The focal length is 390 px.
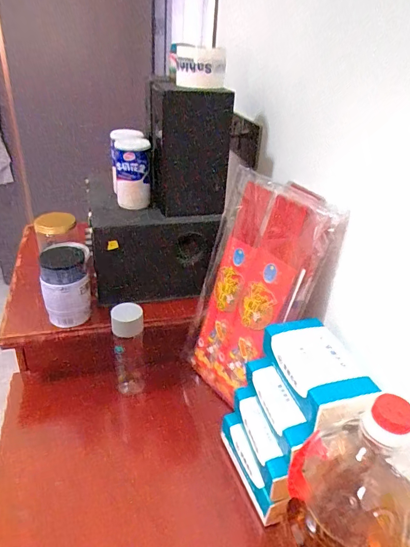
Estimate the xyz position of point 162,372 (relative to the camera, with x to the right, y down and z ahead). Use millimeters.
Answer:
(-87, 202, 797)

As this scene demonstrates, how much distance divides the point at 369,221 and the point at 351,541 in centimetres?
77.2

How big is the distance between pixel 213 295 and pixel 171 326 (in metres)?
0.110

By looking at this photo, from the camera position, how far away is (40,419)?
78.3 cm

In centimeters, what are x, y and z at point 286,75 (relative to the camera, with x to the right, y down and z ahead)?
(16.5, -40.4, 79.3)

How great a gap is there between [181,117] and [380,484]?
62.0 centimetres

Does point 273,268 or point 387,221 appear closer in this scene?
point 273,268

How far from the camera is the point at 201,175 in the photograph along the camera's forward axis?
2.409ft

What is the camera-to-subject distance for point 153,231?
755 millimetres

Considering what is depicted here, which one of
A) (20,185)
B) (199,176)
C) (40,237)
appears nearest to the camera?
(199,176)

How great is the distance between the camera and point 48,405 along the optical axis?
2.570ft

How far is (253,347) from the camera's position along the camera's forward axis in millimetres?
680

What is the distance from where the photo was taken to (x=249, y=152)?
34.93 inches

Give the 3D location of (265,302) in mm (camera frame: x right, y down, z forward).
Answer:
(101, 48, 657)

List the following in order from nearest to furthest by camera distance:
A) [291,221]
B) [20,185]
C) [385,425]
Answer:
[385,425] → [291,221] → [20,185]

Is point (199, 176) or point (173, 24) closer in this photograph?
point (199, 176)

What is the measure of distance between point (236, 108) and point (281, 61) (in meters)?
0.125

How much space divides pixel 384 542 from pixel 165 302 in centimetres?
55.5

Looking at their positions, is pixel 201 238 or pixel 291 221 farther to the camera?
pixel 201 238

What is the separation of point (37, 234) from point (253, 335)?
51.5 cm

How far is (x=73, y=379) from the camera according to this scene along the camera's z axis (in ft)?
2.552

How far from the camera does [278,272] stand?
0.630 metres

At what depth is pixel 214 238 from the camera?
2.499ft
